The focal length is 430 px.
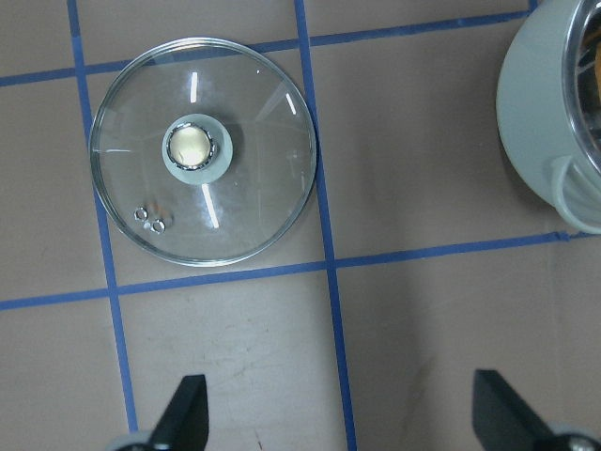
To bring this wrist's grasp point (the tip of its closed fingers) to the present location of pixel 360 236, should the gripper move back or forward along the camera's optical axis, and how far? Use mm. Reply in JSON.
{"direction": "forward", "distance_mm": 306}

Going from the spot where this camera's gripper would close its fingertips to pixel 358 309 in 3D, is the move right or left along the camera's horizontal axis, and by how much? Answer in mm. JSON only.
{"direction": "right", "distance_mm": 46}

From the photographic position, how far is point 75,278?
469 millimetres

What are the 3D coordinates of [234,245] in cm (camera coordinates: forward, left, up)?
(46.7, 7.6, -2.3)

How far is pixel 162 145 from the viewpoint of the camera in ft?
1.377

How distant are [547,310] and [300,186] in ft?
0.984

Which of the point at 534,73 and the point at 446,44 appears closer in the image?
the point at 534,73

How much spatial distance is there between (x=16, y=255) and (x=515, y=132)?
20.65 inches

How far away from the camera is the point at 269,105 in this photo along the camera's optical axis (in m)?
0.457

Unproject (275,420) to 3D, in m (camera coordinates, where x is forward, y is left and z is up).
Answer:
(0.478, 0.032, -0.216)

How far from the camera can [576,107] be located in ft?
1.085

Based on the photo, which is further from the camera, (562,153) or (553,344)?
(553,344)

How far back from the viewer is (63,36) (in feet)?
1.484

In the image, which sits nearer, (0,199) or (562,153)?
(562,153)

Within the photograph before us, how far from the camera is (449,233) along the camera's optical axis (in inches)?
18.34

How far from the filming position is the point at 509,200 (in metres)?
0.464

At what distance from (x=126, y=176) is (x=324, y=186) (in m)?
0.211

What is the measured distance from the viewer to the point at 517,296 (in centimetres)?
47.0

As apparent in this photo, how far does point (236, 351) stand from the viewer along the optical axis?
1.554 feet

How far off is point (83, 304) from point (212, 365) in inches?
6.11

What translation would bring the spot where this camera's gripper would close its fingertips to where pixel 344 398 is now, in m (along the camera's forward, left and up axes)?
(0.316, -0.032, -0.133)

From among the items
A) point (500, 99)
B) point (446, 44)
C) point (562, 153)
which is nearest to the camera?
point (562, 153)

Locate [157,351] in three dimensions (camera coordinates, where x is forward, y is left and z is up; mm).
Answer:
(474, 161, -139)

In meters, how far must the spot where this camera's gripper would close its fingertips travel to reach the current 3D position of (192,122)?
0.309

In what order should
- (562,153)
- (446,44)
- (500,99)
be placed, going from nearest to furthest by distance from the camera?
(562,153), (500,99), (446,44)

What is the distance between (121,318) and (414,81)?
1.324 feet

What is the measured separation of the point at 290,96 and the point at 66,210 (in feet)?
0.882
